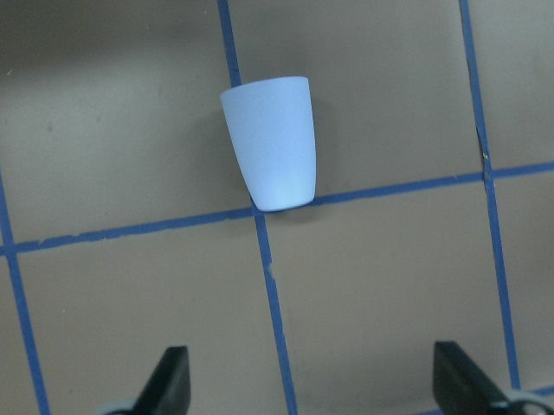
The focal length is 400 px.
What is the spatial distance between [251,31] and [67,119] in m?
0.194

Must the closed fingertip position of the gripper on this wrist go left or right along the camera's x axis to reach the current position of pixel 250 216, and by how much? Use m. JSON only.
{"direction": "left", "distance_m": 0.039}

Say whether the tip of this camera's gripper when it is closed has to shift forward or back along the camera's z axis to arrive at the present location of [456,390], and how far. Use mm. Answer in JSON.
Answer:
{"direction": "back", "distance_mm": 34}

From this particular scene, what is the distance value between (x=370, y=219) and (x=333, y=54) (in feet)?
0.550

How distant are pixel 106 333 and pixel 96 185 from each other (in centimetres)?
14.3

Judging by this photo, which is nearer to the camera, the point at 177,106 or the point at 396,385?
the point at 177,106

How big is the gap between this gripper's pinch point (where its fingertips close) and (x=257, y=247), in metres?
0.239

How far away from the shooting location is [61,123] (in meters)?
0.378

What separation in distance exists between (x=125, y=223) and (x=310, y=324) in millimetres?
206

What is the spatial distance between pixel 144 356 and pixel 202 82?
0.893ft

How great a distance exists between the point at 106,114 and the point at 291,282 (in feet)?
0.788

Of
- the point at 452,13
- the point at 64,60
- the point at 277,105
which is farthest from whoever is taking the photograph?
the point at 452,13

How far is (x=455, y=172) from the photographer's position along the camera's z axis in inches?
16.10

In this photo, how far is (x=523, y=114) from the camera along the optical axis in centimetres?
41.2

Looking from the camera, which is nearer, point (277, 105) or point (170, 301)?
point (277, 105)

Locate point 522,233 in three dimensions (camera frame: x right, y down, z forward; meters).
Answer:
(0.254, 0.025, 0.417)

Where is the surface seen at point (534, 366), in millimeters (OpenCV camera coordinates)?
(272, 167, 424)

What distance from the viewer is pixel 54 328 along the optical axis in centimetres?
38.4

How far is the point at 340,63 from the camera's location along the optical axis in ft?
1.300

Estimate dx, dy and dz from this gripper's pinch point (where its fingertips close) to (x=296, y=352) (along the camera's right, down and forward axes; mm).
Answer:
(6, 86, 243)

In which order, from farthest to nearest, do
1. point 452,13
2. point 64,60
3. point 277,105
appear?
1. point 452,13
2. point 64,60
3. point 277,105

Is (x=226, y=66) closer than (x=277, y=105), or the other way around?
(x=277, y=105)

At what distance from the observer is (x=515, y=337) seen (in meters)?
0.421

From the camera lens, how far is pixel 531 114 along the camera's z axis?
41.3 centimetres

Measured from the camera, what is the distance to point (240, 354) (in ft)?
1.309

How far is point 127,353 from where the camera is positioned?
1.280 ft

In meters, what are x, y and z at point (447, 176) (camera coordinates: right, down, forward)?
(0.172, -0.033, 0.409)
